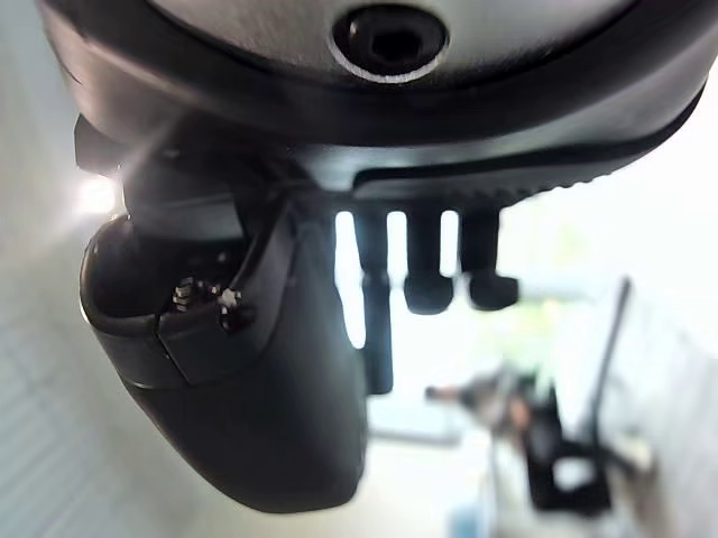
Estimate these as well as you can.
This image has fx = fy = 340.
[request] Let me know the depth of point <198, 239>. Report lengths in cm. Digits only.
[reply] 5.5
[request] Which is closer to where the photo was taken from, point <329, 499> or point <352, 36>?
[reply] point <352, 36>
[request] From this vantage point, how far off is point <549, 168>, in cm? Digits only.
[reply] 6.1
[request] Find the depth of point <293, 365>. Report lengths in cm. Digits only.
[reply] 6.1
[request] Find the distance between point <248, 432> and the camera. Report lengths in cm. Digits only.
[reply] 6.2
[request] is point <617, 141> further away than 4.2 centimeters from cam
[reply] yes
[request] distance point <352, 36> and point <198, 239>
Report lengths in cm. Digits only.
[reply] 3.7
